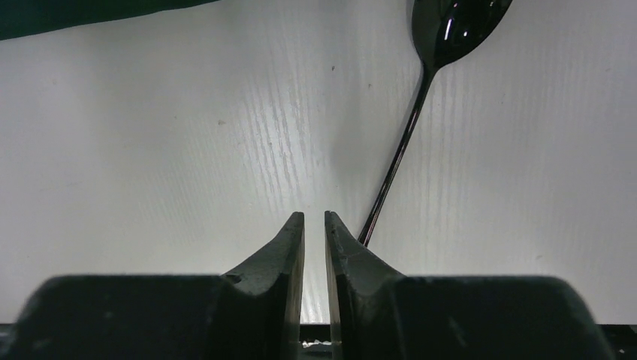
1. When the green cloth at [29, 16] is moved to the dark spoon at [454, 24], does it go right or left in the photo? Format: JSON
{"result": "right"}
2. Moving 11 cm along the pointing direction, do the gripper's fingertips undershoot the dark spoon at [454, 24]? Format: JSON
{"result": false}
